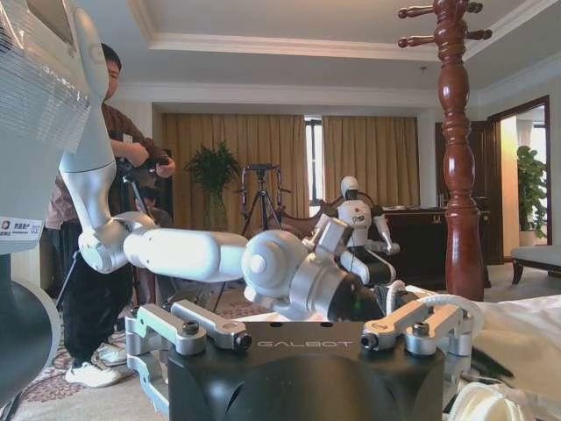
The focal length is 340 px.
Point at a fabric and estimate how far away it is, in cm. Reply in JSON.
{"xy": [372, 149], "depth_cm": 544.9}
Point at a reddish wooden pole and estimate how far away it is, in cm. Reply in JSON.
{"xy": [465, 260], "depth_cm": 94.4}
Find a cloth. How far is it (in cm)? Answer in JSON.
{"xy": [96, 297], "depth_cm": 172.2}
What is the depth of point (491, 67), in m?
4.092
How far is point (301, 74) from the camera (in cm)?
424.7
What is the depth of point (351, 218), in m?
2.868
